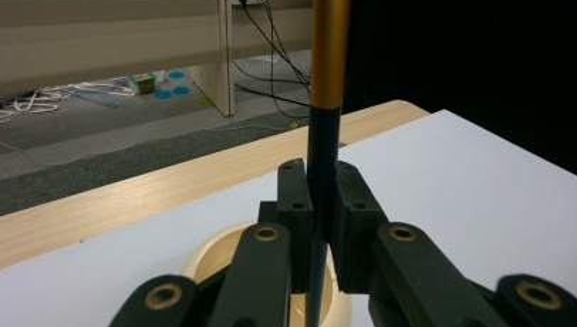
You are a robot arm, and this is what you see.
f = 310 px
1. Range to the surface at <54, 198>?
The picture puts the surface at <54, 198> at a depth of 120 centimeters.
2. Range to the surface at <502, 233>?
The picture puts the surface at <502, 233> at a depth of 35 centimeters.
3. Range to the surface at <135, 196>?
The picture puts the surface at <135, 196> at a depth of 38 centimeters.
4. Range to the surface at <280, 80>?
The picture puts the surface at <280, 80> at a depth of 220 centimeters.
5. Range to the surface at <395, 174>?
The picture puts the surface at <395, 174> at a depth of 42 centimeters.
6. Range to the surface at <149, 54>?
The picture puts the surface at <149, 54> at a depth of 138 centimeters.
